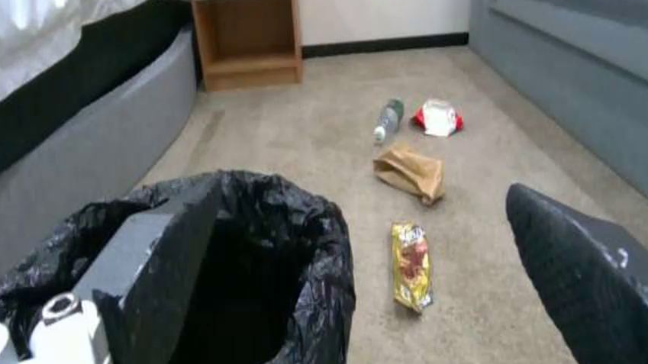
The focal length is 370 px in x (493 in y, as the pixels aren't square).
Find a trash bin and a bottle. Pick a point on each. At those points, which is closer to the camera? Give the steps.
Trash bin: at (244, 293), depth ≈ 39.9 cm
Bottle: at (392, 114), depth ≈ 111.2 cm
Compare the depths: 39.9 < 111.2
Closer to the camera: trash bin
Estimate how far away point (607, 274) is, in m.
0.088
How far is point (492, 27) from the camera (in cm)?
152.2
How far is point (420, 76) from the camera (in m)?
1.530
